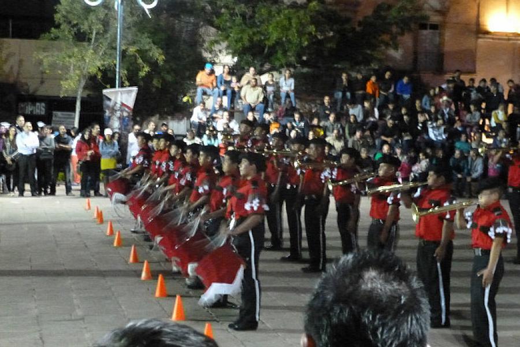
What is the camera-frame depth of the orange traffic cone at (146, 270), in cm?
1116.4
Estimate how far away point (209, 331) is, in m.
7.60
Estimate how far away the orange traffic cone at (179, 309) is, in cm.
875.8
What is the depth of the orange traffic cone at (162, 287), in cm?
1005.5
